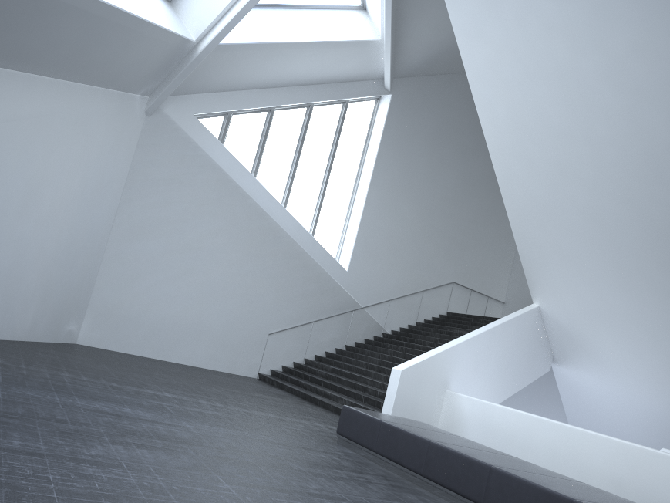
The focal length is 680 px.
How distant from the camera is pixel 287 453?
27.2ft

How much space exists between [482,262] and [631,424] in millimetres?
9624

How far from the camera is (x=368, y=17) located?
746 inches

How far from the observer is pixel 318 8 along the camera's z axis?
17.8 m

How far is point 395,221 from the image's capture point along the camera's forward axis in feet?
73.4

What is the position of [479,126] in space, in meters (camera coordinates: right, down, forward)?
(5.28, -4.58, 24.96)

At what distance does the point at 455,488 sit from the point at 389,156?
50.4 ft

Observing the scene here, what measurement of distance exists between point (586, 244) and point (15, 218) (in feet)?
36.0

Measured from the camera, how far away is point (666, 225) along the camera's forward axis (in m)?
11.5

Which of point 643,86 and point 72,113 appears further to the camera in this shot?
point 72,113

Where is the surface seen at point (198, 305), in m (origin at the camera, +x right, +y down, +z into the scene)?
(-3.52, 1.38, 17.65)

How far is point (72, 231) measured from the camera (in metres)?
14.2

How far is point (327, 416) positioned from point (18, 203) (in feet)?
22.9

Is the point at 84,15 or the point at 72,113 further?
the point at 72,113

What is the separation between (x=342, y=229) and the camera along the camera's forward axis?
21.6m

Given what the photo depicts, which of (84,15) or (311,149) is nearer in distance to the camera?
(84,15)

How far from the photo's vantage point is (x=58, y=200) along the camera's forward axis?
1335 centimetres

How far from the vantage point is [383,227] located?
72.2 feet

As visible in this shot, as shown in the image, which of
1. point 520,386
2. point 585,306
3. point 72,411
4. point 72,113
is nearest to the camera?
point 72,411

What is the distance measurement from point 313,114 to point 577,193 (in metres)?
9.58

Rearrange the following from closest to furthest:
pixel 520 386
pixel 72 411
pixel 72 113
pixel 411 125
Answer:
pixel 72 411 → pixel 72 113 → pixel 520 386 → pixel 411 125

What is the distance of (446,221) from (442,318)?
3.40 meters

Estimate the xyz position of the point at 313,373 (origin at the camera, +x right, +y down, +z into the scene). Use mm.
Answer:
(-587, 3330, 18649)
